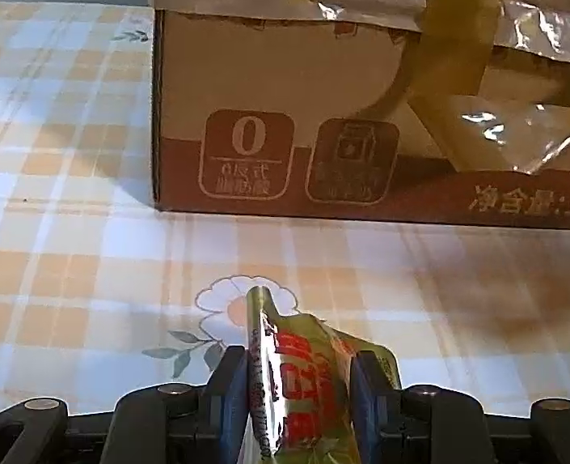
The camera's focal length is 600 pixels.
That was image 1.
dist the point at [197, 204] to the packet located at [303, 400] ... 5.6 inches
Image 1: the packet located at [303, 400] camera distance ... 5.2 inches
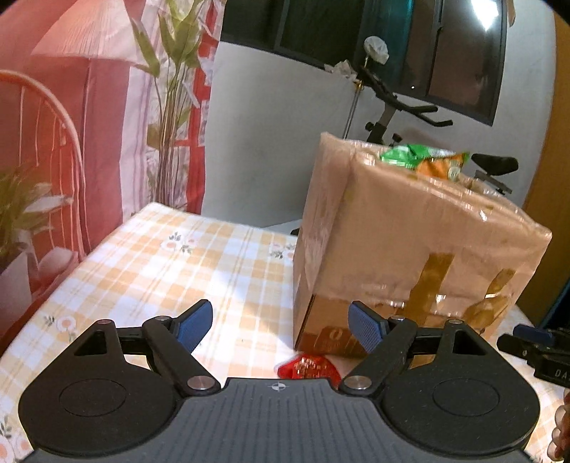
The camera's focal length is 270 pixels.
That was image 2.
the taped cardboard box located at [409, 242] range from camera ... 8.2 inches
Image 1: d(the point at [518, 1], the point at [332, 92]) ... 3.2 inches
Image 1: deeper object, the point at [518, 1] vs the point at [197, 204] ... the point at [197, 204]
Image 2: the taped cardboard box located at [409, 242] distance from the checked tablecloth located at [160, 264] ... 13.3 inches
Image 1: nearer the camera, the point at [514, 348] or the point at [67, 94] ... the point at [514, 348]
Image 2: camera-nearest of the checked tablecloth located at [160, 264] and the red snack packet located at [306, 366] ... the red snack packet
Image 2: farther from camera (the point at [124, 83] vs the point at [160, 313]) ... the point at [124, 83]
